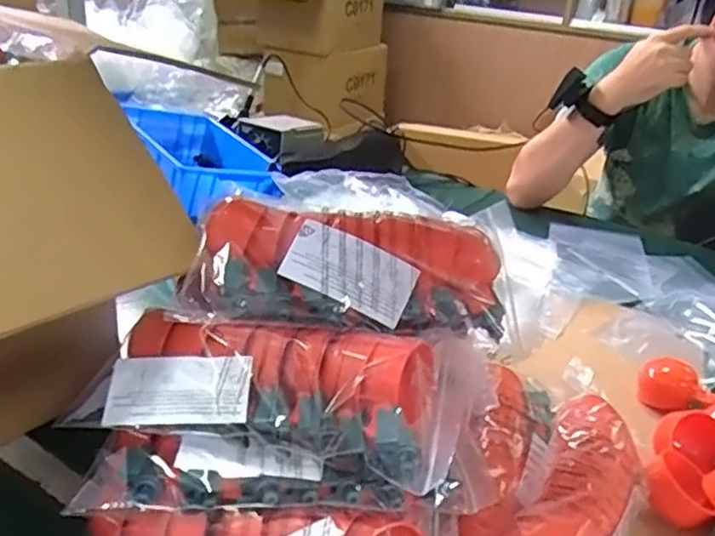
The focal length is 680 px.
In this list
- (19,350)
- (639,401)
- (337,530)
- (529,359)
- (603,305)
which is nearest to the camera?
(337,530)

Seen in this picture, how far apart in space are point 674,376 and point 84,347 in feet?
1.97

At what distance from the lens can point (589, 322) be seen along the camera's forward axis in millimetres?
891

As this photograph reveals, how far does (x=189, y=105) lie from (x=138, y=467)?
113.2 cm

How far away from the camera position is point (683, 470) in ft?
2.02

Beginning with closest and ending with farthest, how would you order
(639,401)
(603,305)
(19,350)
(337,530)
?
1. (337,530)
2. (19,350)
3. (639,401)
4. (603,305)

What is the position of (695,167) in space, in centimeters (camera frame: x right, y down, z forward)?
(59.2, -17.6, 119.5)

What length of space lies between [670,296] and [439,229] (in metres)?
0.53

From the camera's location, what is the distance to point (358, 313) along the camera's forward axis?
1.670ft

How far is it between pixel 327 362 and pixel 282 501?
98 millimetres

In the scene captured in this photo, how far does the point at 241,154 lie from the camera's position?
132.2 cm

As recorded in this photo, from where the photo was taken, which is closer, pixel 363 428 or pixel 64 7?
pixel 363 428

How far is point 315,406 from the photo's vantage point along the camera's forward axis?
46.1cm

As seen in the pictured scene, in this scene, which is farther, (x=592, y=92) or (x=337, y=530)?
(x=592, y=92)

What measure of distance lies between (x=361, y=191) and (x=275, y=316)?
1.812 feet

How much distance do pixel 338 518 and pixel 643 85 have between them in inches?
33.63

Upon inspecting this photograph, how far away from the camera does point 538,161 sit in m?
1.15

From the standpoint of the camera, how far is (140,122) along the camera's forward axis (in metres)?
1.17

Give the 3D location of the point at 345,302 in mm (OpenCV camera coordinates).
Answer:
(-9, 26, 508)

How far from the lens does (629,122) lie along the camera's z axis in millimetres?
1219

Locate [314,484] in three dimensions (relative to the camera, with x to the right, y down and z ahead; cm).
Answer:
(-2.9, 14.7, 46.3)

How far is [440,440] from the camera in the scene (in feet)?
1.44
